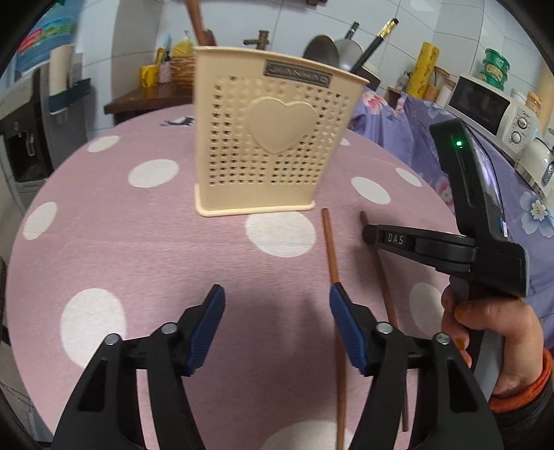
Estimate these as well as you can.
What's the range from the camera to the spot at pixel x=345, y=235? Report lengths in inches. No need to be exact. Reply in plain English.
Somewhere near 9 in.

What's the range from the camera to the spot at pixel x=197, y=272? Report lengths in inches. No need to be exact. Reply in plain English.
Somewhere near 6 in.

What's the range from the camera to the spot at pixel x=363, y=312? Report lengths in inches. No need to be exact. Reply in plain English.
Somewhere near 3 in.

